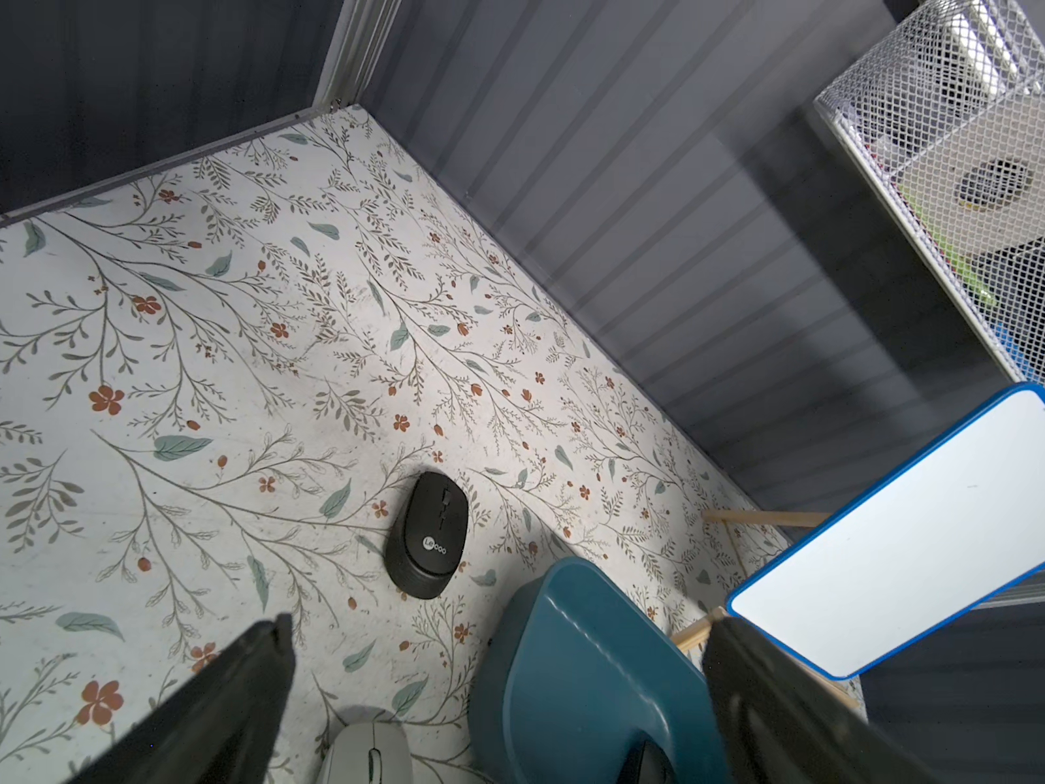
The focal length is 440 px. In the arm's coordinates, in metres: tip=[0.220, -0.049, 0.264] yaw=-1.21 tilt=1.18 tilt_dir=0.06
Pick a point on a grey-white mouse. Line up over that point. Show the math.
Grey-white mouse: at (369, 755)
Going straight down, the gripper lands at: (247, 694)
Gap right in the image ≈ 0.071 m
Gap up in the image ≈ -0.029 m
Image right, in the arm's axes = (cos(yaw), sin(yaw)) = (cos(-1.21), sin(-1.21)) = (0.353, -0.936)
Image up, in the arm's axes = (-sin(yaw), cos(yaw)) = (0.936, 0.353)
Move = gap right × image right + gap up × image up = 0.071 × (0.353, -0.936) + (-0.029) × (0.936, 0.353) = (-0.002, -0.077) m
Target = tip + move = (0.220, -0.049) + (-0.002, -0.077) = (0.218, -0.126) m
Distance to move = √((-0.002)² + (-0.077)²) = 0.077 m
Lined up before moving (within 0.02 m)? 0.077 ≥ 0.02, so no
